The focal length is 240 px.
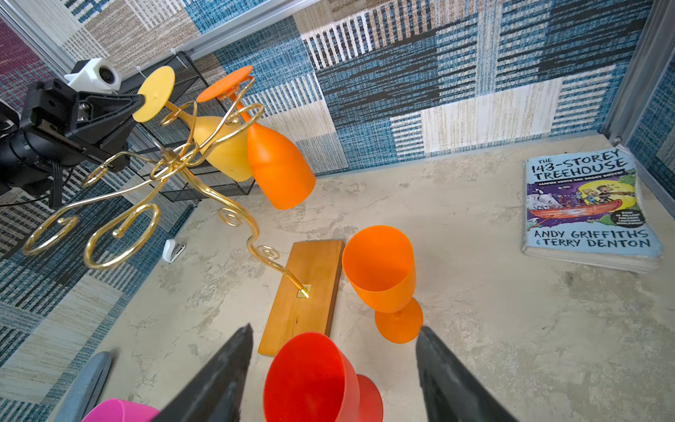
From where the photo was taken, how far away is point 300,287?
44.0cm

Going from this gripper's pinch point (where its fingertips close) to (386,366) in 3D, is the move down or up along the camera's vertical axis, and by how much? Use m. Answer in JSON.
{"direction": "down", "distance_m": 0.165}

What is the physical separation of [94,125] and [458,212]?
0.572 meters

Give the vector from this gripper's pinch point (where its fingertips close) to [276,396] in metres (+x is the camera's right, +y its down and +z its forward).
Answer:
(-0.057, 0.122, 0.140)

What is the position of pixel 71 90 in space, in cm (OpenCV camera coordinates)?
(-32.5, -13.7, 29.3)

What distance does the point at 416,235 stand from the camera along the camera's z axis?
464 millimetres

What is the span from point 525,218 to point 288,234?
1.567 ft

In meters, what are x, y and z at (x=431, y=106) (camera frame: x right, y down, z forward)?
(0.220, -0.215, 0.533)

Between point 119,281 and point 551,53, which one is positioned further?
point 119,281

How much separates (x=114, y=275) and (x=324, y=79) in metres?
0.797

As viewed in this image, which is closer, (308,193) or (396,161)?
(308,193)

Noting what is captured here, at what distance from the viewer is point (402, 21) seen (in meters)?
0.441

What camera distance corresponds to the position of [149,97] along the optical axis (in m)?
0.312

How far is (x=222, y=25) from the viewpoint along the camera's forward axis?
17.34 inches

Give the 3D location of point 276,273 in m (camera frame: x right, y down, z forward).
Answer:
(-0.128, 0.135, 0.531)

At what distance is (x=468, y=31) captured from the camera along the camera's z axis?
0.430m

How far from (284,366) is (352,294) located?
0.676 feet

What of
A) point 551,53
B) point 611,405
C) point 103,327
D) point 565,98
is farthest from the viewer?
point 103,327

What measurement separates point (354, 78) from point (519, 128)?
376 mm

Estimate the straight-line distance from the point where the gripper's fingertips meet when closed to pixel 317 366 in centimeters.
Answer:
21.3

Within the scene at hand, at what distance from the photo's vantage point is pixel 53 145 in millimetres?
289

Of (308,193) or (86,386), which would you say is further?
(86,386)

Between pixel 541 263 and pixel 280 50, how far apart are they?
23.87 inches

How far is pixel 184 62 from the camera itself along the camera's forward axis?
50.8 cm

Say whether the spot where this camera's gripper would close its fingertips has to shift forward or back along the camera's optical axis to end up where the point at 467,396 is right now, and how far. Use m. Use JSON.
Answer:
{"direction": "back", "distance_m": 0.032}

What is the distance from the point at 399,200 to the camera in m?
0.534

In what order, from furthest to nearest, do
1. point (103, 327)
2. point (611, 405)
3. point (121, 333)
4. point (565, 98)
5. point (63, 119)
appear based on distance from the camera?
point (103, 327), point (121, 333), point (565, 98), point (63, 119), point (611, 405)
